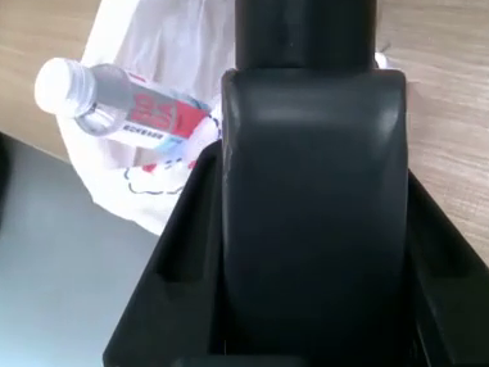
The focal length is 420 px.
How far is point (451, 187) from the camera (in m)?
0.336
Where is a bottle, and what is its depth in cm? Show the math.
Position in the image: (123, 109)
Edges: (38, 73), (189, 136)
Apparent size = √((189 − 38)² + (136 − 73)²) = 164 px
Real size ≈ 12.6 cm
Depth = focal length × real size ÷ apparent size = 420 × 12.6 ÷ 164 = 32.3 cm
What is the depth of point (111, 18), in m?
0.484
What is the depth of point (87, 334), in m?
1.509
